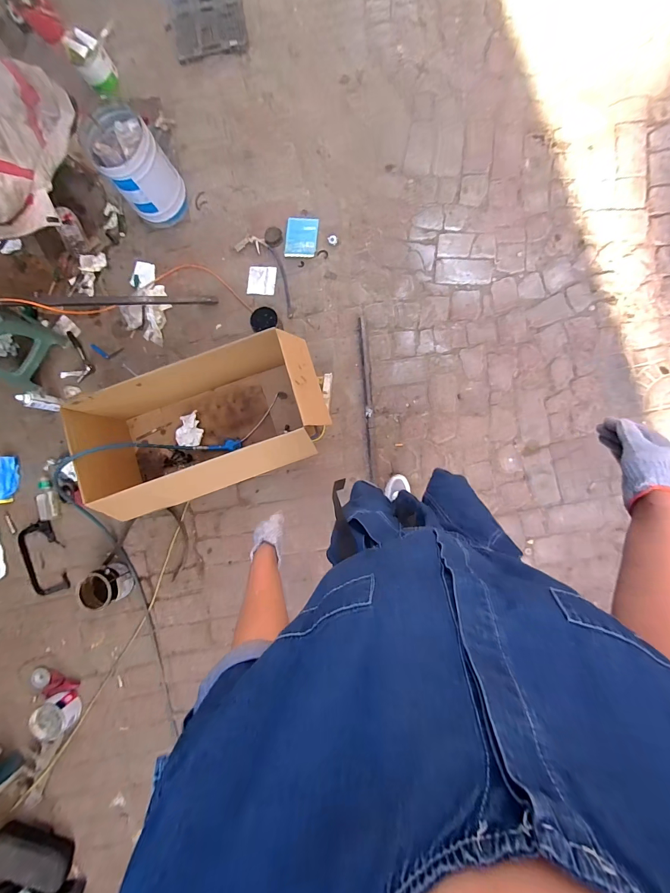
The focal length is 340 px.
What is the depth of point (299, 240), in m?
1.499
